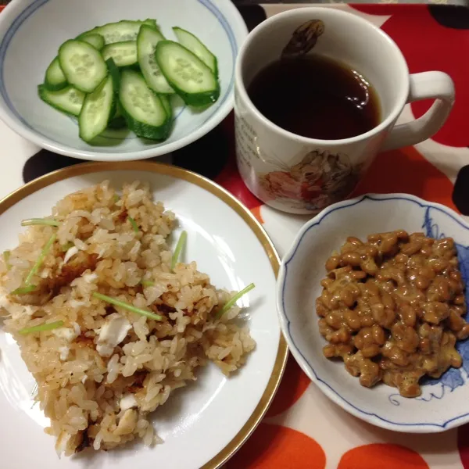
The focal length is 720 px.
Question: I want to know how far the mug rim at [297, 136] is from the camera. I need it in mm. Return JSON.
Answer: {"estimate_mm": 318}

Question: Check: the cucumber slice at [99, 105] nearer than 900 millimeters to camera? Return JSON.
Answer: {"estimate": true}

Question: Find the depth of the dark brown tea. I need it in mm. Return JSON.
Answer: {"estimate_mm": 366}

